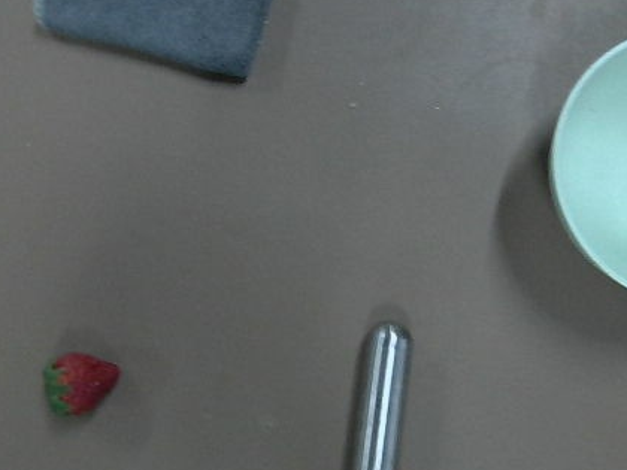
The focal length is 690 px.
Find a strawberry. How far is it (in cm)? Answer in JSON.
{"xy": [79, 379], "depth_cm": 34.7}
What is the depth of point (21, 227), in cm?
37.9
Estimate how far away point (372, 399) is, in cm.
35.3
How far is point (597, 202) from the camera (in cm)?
36.9
